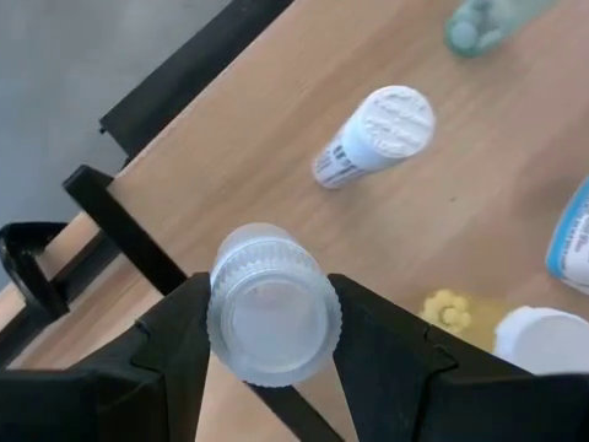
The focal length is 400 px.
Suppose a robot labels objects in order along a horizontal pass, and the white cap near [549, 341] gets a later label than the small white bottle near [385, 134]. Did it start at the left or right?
Left.
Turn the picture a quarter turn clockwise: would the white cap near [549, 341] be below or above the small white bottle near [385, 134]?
Below.
